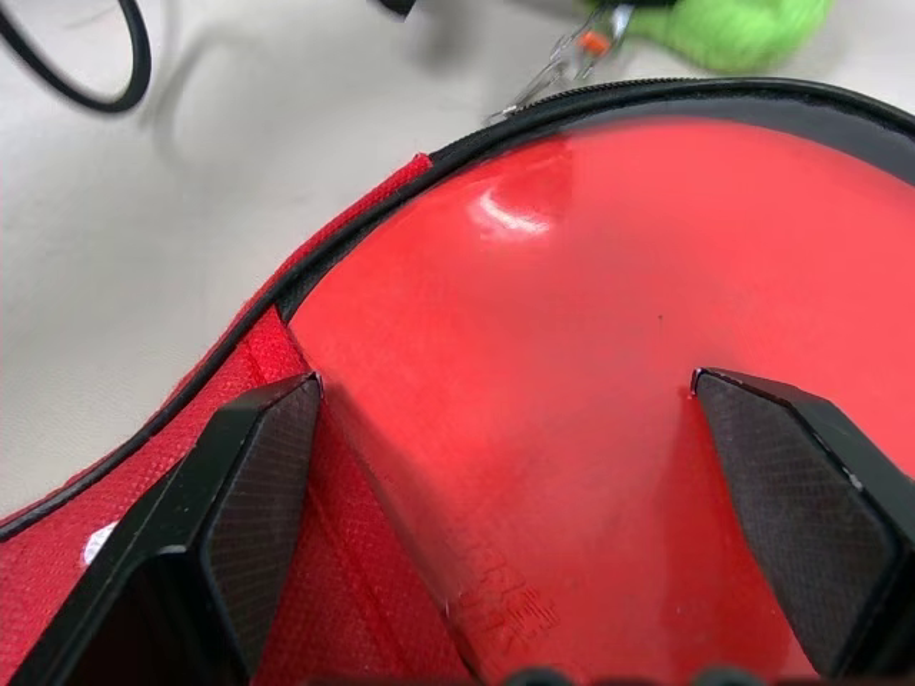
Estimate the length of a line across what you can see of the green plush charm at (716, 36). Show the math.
Actual size ≈ 4.3 cm
Edges: (642, 36), (809, 36)
Size in pixels = 809 - 642 = 167 px
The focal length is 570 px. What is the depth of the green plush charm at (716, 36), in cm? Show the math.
Depth = focal length × actual size / size in pixels = 570 × 4.3 / 167 = 14.7 cm
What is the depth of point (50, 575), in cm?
9.1
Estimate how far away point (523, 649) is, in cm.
8.8
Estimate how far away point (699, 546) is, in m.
0.09
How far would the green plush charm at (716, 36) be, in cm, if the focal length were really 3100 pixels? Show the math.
Depth = focal length × actual size / size in pixels = 3100 × 4.3 / 167 = 79.8 cm
